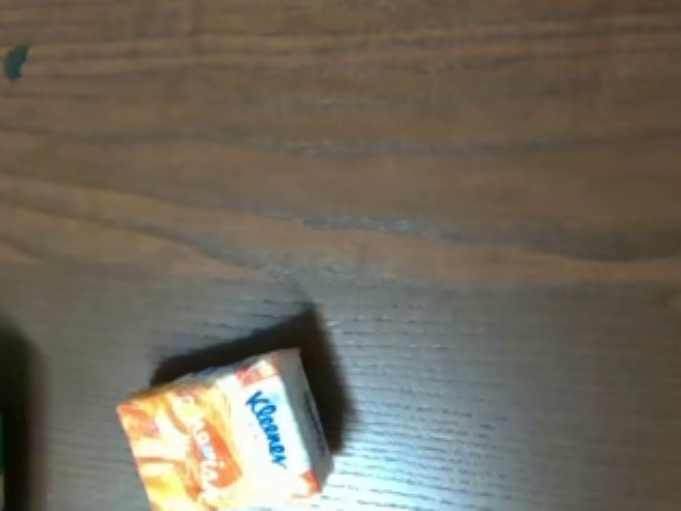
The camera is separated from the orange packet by 256 mm.
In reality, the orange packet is 52 mm wide.
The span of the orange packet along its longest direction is 74 mm.
